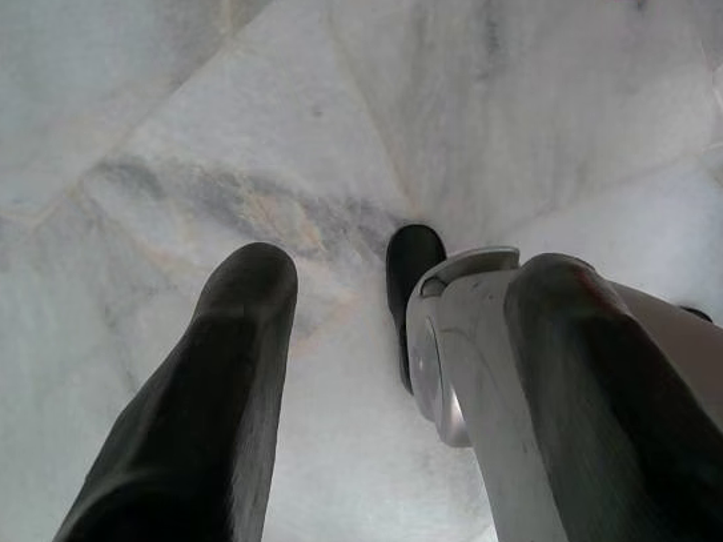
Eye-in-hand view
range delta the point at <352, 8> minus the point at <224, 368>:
54 centimeters
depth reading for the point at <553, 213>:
61 centimeters
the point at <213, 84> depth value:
62 centimeters
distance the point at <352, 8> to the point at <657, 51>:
35 centimeters
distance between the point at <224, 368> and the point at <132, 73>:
66 centimeters
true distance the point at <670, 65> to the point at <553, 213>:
21 centimeters
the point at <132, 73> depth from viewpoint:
62 centimeters
